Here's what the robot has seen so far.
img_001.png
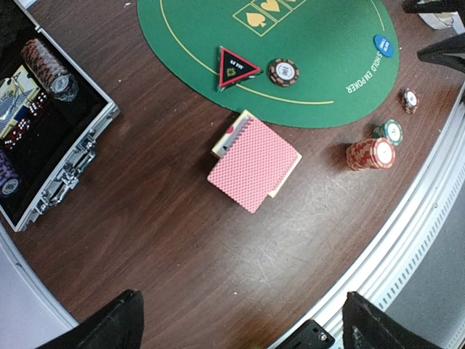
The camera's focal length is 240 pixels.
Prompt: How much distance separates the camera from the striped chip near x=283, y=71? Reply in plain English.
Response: Along the camera's viewing axis, the striped chip near x=283, y=71 is 30.4 cm out.

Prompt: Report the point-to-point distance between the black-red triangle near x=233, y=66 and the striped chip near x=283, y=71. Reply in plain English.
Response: The striped chip near x=283, y=71 lies at a distance from the black-red triangle near x=233, y=66 of about 6.6 cm.

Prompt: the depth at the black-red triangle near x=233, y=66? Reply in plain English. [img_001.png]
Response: Along the camera's viewing axis, the black-red triangle near x=233, y=66 is 29.3 cm out.

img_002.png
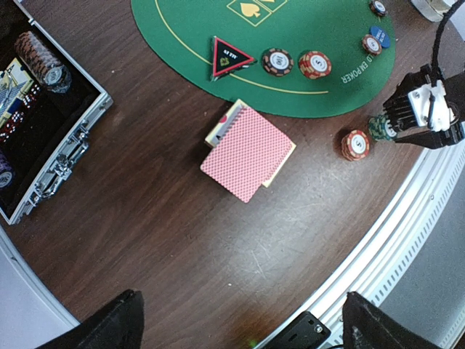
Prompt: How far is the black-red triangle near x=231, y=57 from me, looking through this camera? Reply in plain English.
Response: From where the picture was taken, the black-red triangle near x=231, y=57 is about 28.7 cm away.

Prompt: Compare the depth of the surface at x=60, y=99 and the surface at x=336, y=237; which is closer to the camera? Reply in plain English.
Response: Of the surface at x=60, y=99 and the surface at x=336, y=237, the shallower in depth is the surface at x=60, y=99.

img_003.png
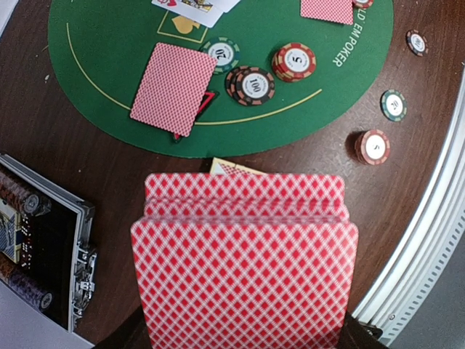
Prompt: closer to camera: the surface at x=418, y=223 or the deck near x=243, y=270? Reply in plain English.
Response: Depth-wise, of the surface at x=418, y=223 and the deck near x=243, y=270, the nearer is the deck near x=243, y=270.

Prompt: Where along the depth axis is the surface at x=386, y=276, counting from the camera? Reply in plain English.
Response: The surface at x=386, y=276 appears at a camera distance of 28.4 cm.

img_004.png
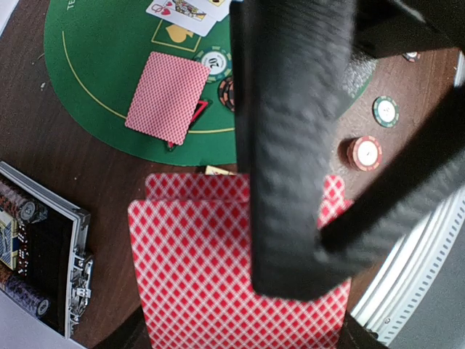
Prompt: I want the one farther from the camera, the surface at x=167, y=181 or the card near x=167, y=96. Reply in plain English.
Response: Comparing how far the surface at x=167, y=181 and the card near x=167, y=96 are from the camera, the farther is the card near x=167, y=96.

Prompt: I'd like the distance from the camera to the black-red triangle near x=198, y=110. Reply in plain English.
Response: The depth of the black-red triangle near x=198, y=110 is 24.3 cm.

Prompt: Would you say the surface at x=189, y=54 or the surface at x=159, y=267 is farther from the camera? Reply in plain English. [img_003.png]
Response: Comparing the surface at x=189, y=54 with the surface at x=159, y=267, the object at greater depth is the surface at x=189, y=54.

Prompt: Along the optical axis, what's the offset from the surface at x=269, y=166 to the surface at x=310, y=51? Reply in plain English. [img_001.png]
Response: Behind the surface at x=269, y=166, at a greater camera distance, sits the surface at x=310, y=51, by 5.3 cm.

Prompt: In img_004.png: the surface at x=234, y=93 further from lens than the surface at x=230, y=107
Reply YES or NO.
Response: NO

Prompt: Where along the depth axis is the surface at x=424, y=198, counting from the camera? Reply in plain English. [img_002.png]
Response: Along the camera's viewing axis, the surface at x=424, y=198 is 35.7 cm out.

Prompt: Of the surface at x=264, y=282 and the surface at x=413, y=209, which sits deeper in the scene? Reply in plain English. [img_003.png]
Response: From the camera's viewpoint, the farther of the surface at x=264, y=282 and the surface at x=413, y=209 is the surface at x=413, y=209.

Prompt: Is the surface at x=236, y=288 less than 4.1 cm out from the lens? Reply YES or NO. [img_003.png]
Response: NO

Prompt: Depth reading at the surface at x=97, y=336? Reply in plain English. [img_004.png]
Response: Along the camera's viewing axis, the surface at x=97, y=336 is 28.6 cm out.

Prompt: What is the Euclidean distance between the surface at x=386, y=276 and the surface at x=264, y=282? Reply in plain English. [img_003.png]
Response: The 3D distance between the surface at x=386, y=276 and the surface at x=264, y=282 comes to 31.7 cm.

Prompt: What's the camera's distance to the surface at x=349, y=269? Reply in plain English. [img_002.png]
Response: The distance between the camera and the surface at x=349, y=269 comes out to 32.6 cm.

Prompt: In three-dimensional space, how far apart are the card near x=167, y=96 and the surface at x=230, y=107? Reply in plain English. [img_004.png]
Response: The vector from the card near x=167, y=96 to the surface at x=230, y=107 has a length of 6.7 cm.

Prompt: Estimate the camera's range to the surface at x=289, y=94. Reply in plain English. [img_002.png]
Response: Looking through the camera, the surface at x=289, y=94 is about 31.1 cm away.

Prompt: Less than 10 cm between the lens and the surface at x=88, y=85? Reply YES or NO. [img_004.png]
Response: NO

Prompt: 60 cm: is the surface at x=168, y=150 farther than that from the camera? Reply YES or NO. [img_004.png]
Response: NO

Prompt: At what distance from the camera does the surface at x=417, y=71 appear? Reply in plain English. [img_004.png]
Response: In camera coordinates, the surface at x=417, y=71 has a depth of 25.5 cm.

